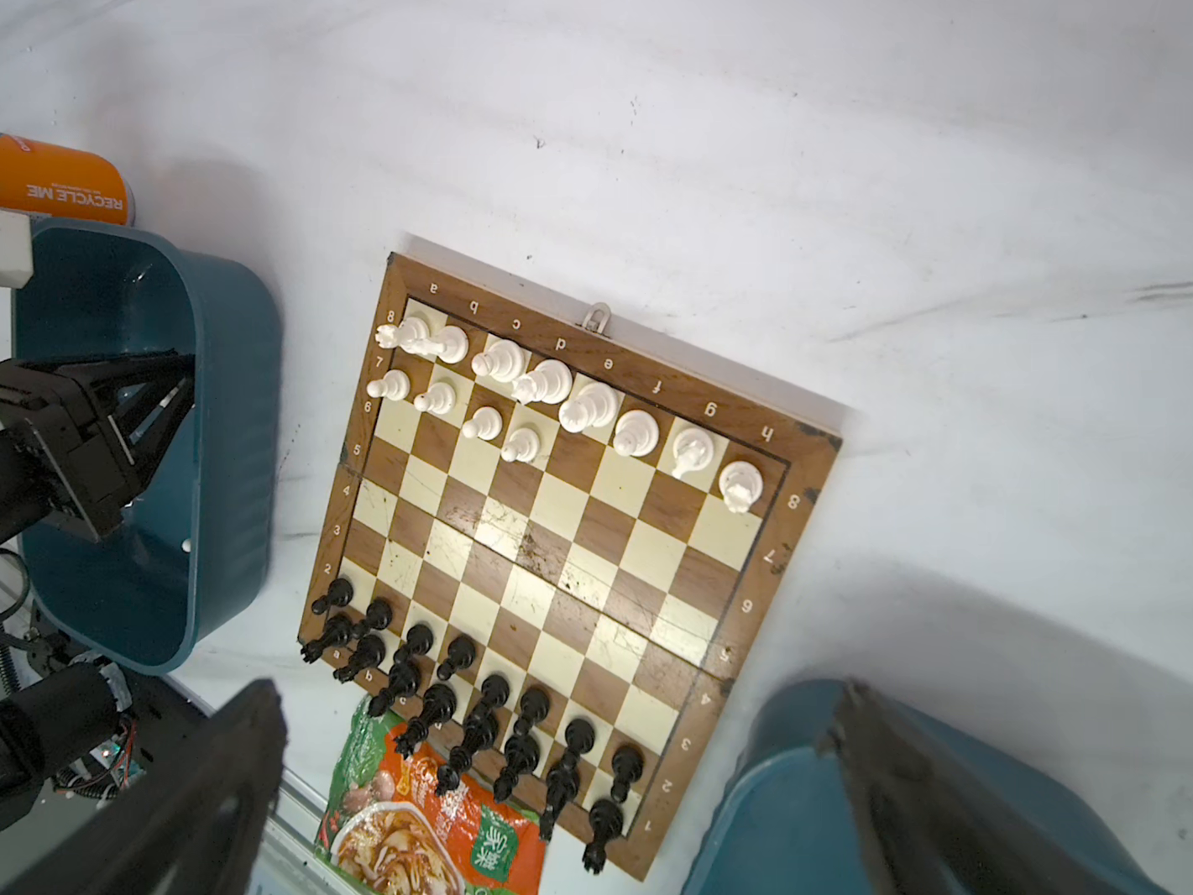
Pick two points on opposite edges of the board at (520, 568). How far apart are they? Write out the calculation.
True size: about 24.6 cm
Edges: (441, 748), (622, 337)
Apparent size = sqrt((622 - 441)^2 + (748 - 337)^2) = 449 px
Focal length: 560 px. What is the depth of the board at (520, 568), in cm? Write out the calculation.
Distance = focal length * true size / apparent size = 560 * 24.6 / 449 = 30.7 cm
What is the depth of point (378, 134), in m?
0.319
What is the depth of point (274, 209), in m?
0.350
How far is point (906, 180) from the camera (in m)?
0.232
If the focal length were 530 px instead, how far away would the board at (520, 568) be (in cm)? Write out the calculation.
Distance = focal length * true size / apparent size = 530 * 24.6 / 449 = 29.0 cm
